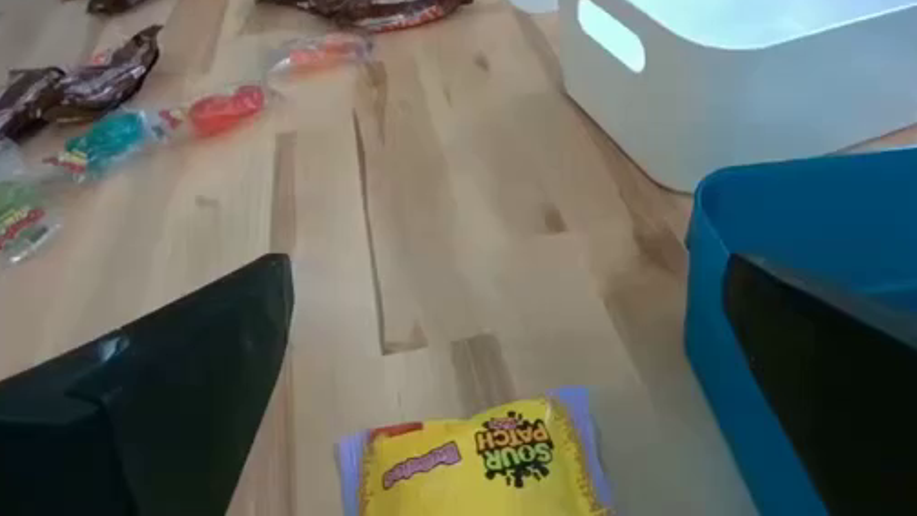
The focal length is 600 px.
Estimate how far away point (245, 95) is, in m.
0.32
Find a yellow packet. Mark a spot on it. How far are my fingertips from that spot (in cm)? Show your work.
Where the fingertips would meet: pixel (529, 286), depth ≈ 10.9 cm
Yellow packet: pixel (505, 462), depth ≈ 17.5 cm
Forward = object depth − fingertip depth = 17.5 − 10.9 = 6.6 cm
Right of the fingertips ≈ 0.0 cm
Down from the fingertips ≈ 6.4 cm
Straight-line distance = √(forward² + right² + down²) = √(6.6² + 0.0² + 6.4²) = 9.2 cm
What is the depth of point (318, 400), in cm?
19.7
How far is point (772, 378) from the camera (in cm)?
9.4
